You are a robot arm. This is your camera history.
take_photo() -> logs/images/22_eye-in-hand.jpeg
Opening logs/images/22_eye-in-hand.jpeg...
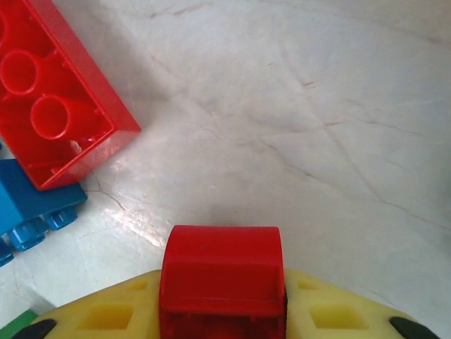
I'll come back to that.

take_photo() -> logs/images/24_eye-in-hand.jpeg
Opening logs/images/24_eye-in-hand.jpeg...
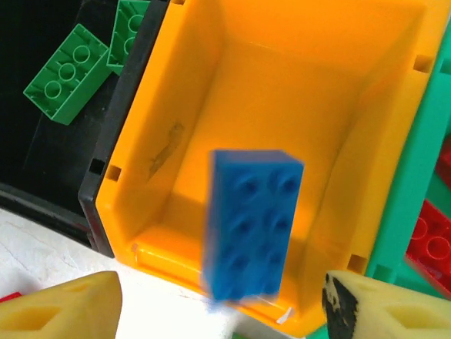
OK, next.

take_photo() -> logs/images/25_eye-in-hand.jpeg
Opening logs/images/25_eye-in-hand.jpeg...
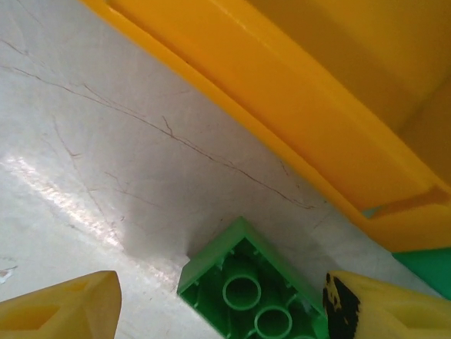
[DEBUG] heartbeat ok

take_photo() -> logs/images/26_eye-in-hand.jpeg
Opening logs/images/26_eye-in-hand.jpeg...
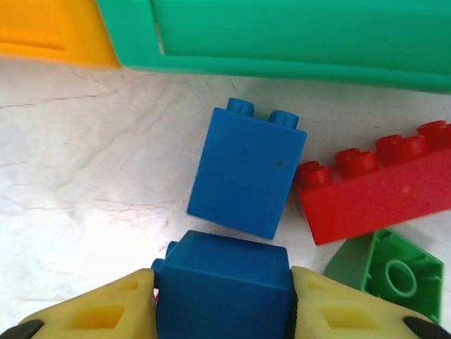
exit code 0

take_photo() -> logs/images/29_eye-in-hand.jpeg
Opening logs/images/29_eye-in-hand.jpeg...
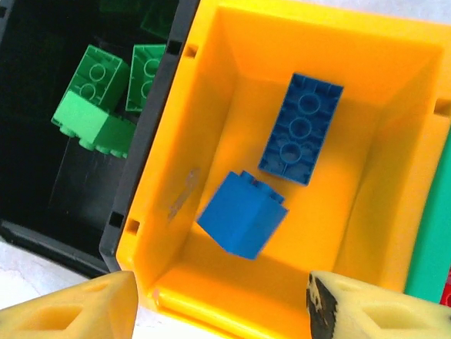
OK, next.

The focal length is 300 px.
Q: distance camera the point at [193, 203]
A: 20.1 centimetres
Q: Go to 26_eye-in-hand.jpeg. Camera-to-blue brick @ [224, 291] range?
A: 8.6 centimetres
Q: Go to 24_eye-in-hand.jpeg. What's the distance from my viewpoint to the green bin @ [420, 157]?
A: 12.4 centimetres
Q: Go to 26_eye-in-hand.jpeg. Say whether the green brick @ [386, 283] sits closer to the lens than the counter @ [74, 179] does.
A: yes
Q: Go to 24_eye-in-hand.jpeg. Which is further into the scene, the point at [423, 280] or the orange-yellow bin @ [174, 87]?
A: the point at [423, 280]
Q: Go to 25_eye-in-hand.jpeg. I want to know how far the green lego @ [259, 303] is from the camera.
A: 10.5 centimetres
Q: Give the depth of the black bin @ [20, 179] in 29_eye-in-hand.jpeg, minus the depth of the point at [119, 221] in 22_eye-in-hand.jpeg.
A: 9.9 centimetres
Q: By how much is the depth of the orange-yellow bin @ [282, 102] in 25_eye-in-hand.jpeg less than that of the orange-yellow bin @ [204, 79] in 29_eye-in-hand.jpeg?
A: 8.4 centimetres
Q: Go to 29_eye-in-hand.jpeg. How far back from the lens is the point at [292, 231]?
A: 20.2 centimetres
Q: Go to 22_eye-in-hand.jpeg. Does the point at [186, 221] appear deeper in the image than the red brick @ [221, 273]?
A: yes
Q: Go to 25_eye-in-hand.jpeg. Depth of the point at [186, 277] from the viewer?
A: 10.6 centimetres
